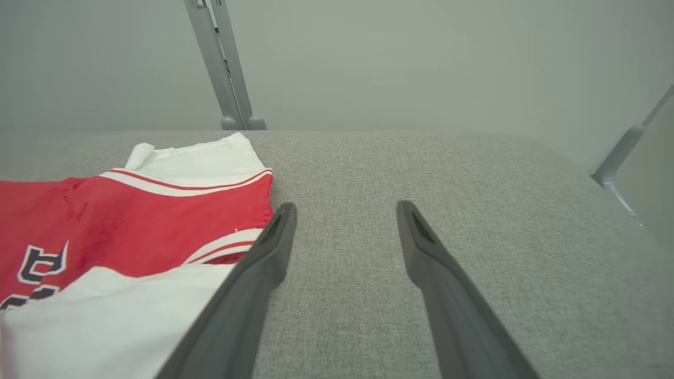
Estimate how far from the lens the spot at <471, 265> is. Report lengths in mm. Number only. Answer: 183
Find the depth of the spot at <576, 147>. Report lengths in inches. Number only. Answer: 25.9
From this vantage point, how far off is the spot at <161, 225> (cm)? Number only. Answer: 19.1
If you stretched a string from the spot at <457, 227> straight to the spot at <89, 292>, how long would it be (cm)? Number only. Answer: 24.9
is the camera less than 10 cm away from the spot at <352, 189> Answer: No
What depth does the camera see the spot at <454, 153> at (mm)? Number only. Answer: 296
